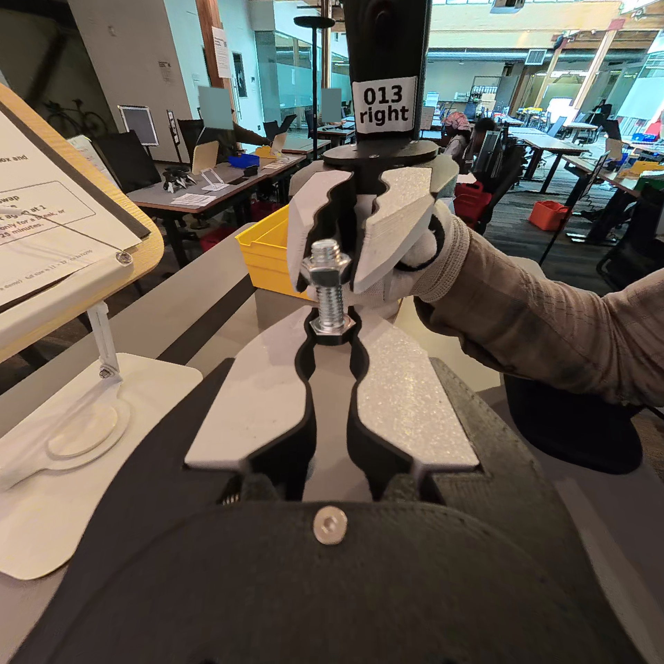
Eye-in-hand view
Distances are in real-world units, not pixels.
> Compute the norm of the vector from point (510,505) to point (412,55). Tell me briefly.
Roughly 0.214 m in a straight line.
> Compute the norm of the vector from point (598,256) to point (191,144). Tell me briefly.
Roughly 4.836 m in a straight line.
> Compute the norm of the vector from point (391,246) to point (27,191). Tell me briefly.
Roughly 0.329 m in a straight line.
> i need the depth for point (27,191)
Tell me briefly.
Roughly 0.241 m.
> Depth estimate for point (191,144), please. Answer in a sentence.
It's roughly 3.191 m from the lens.
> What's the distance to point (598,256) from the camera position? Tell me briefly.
3.191 m from the camera.
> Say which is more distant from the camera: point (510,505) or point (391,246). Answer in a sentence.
Point (391,246), it's more distant.
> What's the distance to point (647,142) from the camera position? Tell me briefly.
Roughly 4.136 m.
